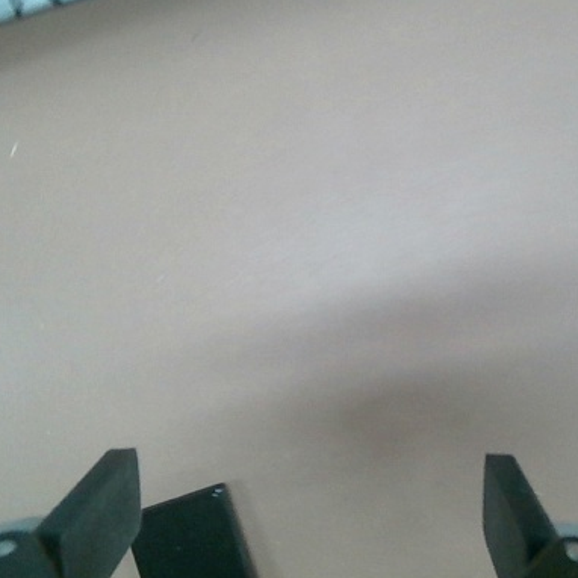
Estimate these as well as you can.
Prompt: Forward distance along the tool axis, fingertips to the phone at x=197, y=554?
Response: The forward offset of the phone at x=197, y=554 from the gripper's fingertips along the gripper's pointing direction is 8.1 inches.

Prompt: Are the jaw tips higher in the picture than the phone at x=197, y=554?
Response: Yes.

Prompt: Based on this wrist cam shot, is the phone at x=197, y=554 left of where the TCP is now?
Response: yes

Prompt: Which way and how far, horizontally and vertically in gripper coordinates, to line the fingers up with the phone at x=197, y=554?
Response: To center the phone at x=197, y=554 on the tool axis, the gripper moves 3.6 inches to the left and 6.5 inches down.

